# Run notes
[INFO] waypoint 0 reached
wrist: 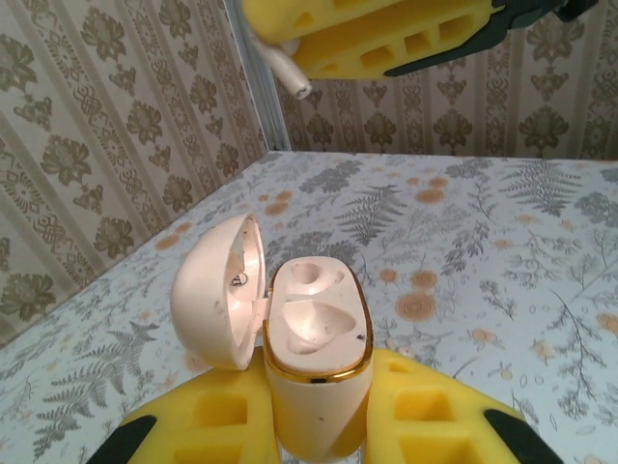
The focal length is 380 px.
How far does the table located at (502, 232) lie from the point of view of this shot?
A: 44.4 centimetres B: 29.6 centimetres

A

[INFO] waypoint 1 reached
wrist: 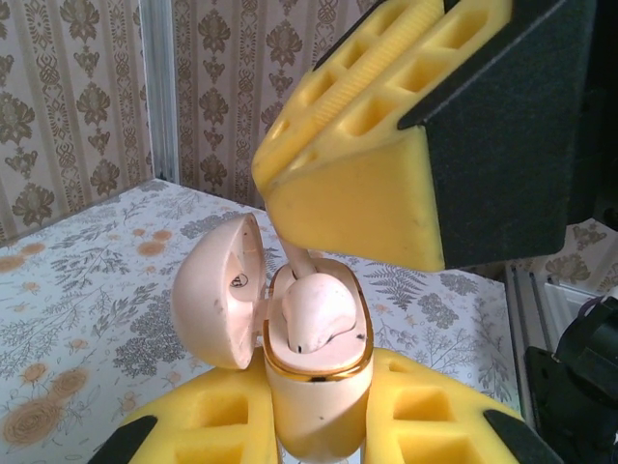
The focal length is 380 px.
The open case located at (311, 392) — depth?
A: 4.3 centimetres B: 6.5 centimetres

B

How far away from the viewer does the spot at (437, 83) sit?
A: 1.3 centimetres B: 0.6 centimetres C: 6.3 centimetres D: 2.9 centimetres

C

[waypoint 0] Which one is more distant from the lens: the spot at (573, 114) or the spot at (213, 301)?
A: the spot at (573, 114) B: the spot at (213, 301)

A

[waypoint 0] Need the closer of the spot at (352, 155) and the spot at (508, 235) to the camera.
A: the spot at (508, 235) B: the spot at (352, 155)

A

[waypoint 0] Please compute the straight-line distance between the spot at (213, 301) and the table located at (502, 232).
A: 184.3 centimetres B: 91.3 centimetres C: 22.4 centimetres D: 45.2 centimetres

D

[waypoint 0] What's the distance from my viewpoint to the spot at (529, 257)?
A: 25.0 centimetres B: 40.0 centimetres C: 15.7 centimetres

B

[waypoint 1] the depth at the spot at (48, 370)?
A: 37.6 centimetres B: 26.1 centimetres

A

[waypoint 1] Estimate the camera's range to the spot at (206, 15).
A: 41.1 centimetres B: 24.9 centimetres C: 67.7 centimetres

C

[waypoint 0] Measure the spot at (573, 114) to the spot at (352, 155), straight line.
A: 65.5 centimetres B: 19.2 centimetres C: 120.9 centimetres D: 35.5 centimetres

D

